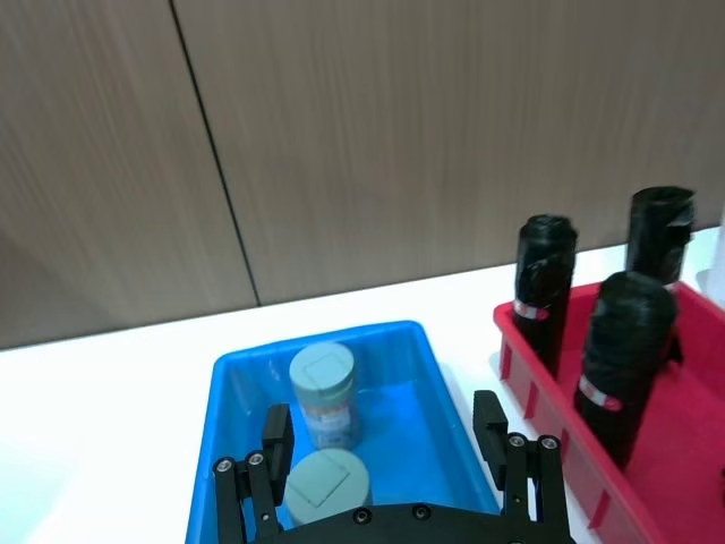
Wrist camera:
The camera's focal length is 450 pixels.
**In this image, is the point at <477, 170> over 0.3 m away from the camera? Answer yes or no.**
Yes.

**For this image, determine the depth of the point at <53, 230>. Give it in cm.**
About 44.7 cm.

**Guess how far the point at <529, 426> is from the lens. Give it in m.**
About 0.369 m.

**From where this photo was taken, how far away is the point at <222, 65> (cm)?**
About 39.9 cm.

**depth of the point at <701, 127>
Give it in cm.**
About 51.5 cm.

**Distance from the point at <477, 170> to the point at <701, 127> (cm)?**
About 27.4 cm.

